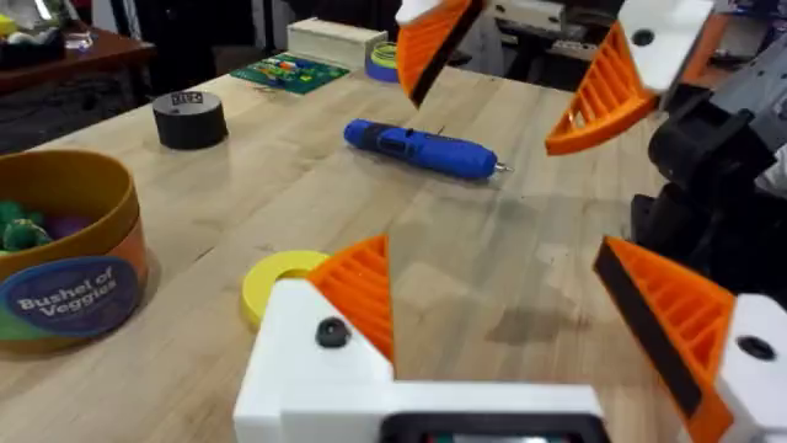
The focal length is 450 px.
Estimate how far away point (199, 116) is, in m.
0.56
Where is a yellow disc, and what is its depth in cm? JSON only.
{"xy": [282, 271], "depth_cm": 38.6}
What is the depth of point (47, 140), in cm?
233.3
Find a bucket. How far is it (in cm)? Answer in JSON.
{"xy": [74, 266], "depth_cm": 28.2}
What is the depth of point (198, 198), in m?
0.49
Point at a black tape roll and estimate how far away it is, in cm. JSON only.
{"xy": [191, 119], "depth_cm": 56.1}
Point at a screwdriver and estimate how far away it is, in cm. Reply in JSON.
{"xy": [422, 147], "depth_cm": 56.5}
